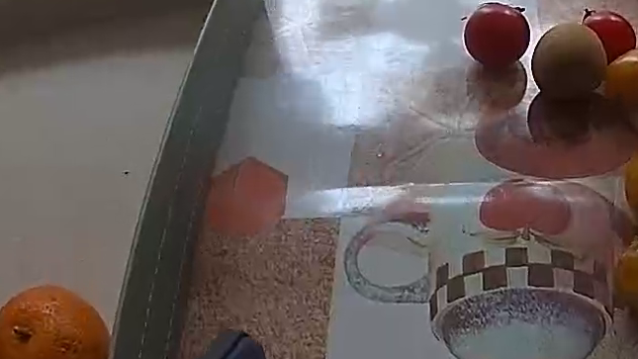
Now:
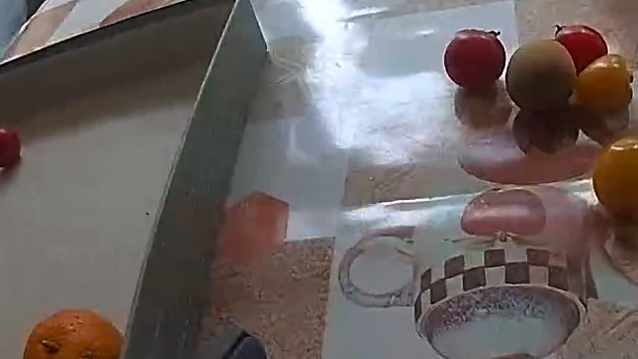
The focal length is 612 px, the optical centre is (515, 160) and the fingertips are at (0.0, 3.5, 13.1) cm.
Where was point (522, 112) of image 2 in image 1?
[542, 97]
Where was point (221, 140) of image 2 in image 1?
[213, 97]
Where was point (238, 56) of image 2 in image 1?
[235, 5]
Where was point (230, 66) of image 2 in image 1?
[227, 15]
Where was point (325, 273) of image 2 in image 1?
[329, 258]
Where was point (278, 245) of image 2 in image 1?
[275, 222]
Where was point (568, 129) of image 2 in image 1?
[591, 121]
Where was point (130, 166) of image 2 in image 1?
[111, 116]
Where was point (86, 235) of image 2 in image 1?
[60, 190]
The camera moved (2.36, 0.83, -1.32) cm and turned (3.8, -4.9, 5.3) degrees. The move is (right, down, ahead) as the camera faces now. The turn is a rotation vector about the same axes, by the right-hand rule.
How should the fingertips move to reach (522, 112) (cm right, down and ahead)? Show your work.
Same point in image 1: (542, 97)
Lens distortion: small
With the camera's turn undone = (542, 97) rotated by (-3.8, 4.9, -5.3) degrees = (590, 133)
Shift in x = 590 - 522 = 68 px
Pixels from centre = 590 - 515 = 75 px
Depth = (focal length * move right - pixels from centre * move ahead) / shift = (612 * 2.36 - 75 * (-1.32)) / 68 = (1444.32 - (-99)) / 68 = 1543.32 / 68 = 22.7 cm
Right of the camera = (x - centre x) * depth / focal length = (522 - 515) * 22.7 / 612 = 0.3 cm
Down from the camera = (y - centre y) * depth / focal length = (112 - 160) * 22.7 / 612 = -1.8 cm
Offset = (right, down, depth) - fingertips = (0.3, -1.8, 22.7) - (0.0, 3.5, 13.1) = (0.3, -5.3, 9.6) cm
Between the fingers? no
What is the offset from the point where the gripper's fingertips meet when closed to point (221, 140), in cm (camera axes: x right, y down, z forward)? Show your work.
Same point in image 1: (213, 97)
Lens distortion: significant, but it mostly cancels in the depth
With the camera's turn undone = (213, 97) rotated by (-3.8, 4.9, -5.3) degrees = (274, 164)
Shift in x = 274 - 221 = 53 px
Pixels from centre = 274 - 515 = -241 px
Depth = (focal length * move right - pixels from centre * move ahead) / shift = (612 * 2.36 - (-241) * (-1.32)) / 53 = (1444.32 - 318.12) / 53 = 1126.2 / 53 = 21.2 cm
Right of the camera: about -11.2 cm
Down from the camera: about -0.7 cm
Offset = (right, down, depth) - fingertips = (-11.2, -0.7, 21.2) - (0.0, 3.5, 13.1) = (-11.2, -4.2, 8.1) cm
Between the fingers? no
